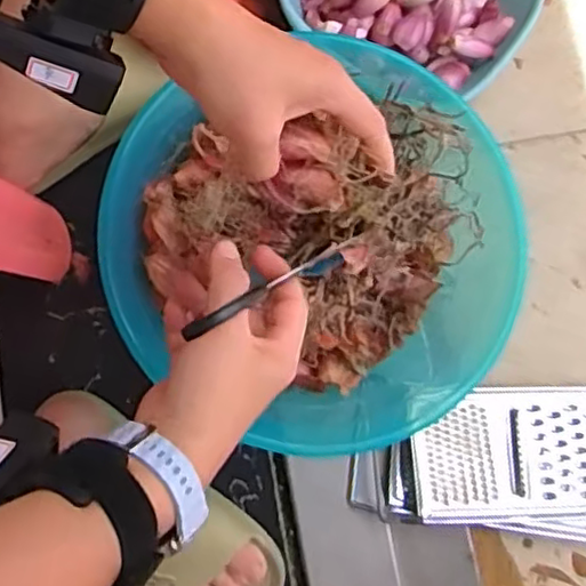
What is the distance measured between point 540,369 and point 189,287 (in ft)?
1.301

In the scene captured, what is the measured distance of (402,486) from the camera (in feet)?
2.148

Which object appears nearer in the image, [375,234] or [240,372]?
[240,372]

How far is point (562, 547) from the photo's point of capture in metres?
0.683

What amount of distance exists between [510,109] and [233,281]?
0.460 meters

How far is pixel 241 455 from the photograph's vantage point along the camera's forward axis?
2.134 ft

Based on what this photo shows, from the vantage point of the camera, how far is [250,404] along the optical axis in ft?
1.212

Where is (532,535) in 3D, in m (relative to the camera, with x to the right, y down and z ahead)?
(0.199, 0.202, 0.662)

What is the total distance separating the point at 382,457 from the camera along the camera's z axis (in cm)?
66.6

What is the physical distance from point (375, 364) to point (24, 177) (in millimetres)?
347

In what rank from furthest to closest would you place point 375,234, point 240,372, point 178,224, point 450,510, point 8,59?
point 450,510, point 178,224, point 375,234, point 240,372, point 8,59

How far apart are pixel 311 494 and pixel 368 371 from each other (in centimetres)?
11.7

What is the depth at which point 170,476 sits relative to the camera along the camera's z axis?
0.327 m

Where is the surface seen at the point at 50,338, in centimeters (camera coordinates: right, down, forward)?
(-22.3, 4.2, 64.7)

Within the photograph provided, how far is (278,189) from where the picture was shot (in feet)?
1.316

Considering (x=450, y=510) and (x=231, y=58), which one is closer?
(x=231, y=58)

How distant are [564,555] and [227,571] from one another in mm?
295

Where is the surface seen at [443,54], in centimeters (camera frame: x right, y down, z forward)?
(13.3, -21.3, 64.0)

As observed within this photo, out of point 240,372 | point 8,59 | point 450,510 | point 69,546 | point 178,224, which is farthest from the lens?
point 450,510

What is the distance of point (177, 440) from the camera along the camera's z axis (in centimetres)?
33.9

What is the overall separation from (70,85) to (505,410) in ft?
1.588

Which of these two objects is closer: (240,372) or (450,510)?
(240,372)

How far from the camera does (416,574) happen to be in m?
0.652
